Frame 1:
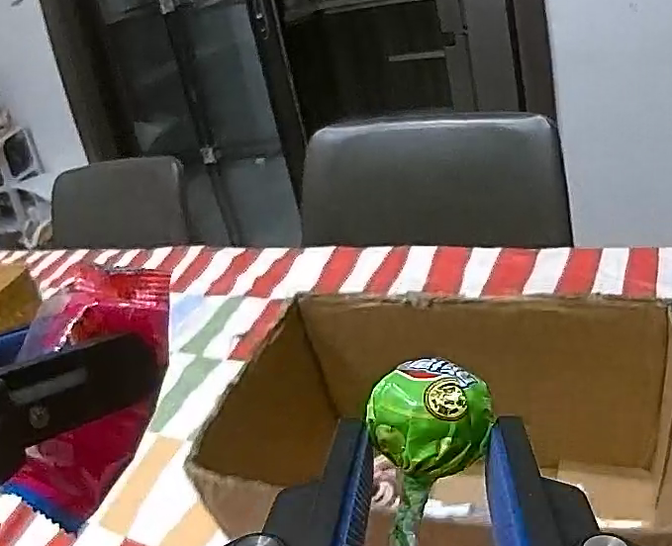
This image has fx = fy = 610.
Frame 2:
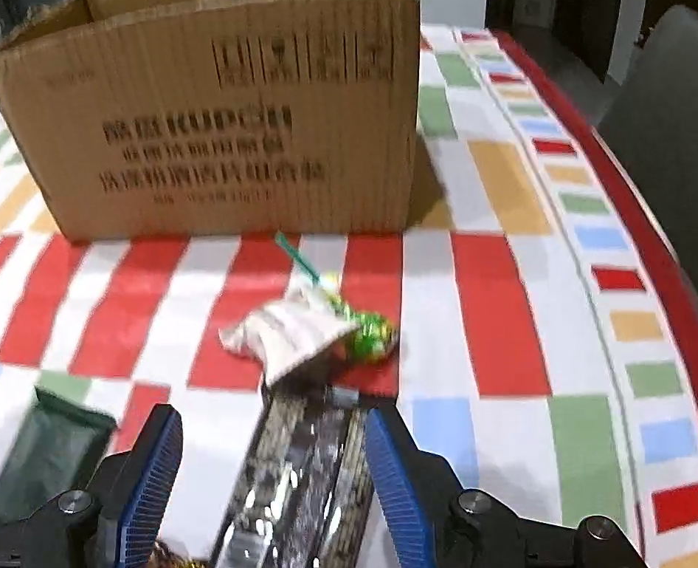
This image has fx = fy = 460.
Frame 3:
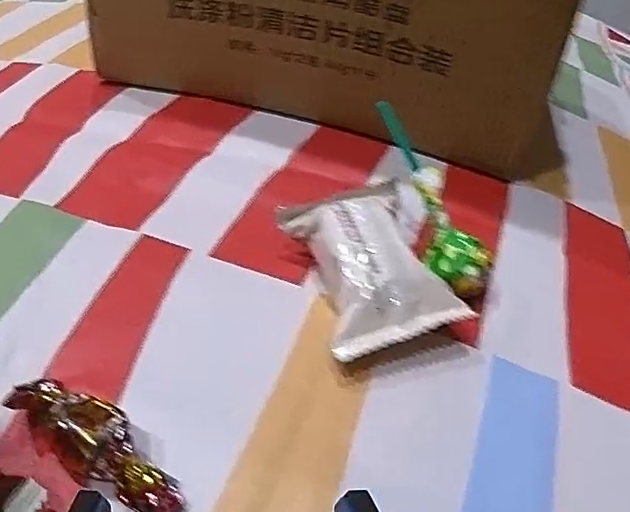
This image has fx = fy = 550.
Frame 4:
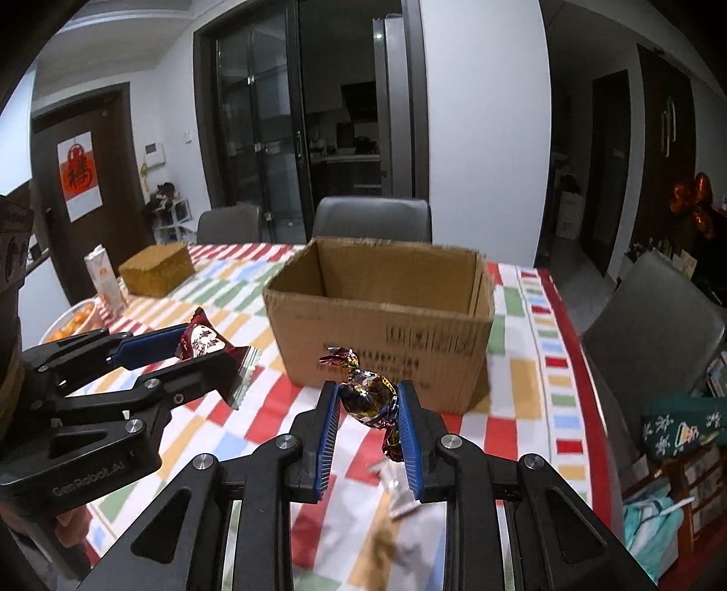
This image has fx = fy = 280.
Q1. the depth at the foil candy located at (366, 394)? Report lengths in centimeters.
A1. Roughly 11.0 cm from the viewpoint.

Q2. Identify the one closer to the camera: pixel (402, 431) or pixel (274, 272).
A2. Closer: pixel (402, 431)

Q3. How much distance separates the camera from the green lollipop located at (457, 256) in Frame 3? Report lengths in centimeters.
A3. It's 19.3 cm away.

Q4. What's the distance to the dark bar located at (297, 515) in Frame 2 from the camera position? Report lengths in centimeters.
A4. Roughly 15.9 cm from the viewpoint.

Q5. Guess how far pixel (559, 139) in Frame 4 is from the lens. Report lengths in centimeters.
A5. Looks like 243.0 cm.

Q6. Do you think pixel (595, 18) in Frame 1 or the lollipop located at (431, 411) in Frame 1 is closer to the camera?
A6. the lollipop located at (431, 411) in Frame 1

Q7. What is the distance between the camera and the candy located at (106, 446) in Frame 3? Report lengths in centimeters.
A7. Roughly 13.0 cm.

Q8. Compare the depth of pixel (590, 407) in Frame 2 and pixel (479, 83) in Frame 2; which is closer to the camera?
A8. It's pixel (590, 407) in Frame 2.

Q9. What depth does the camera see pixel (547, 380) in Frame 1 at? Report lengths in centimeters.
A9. It's roughly 34.4 cm from the lens.

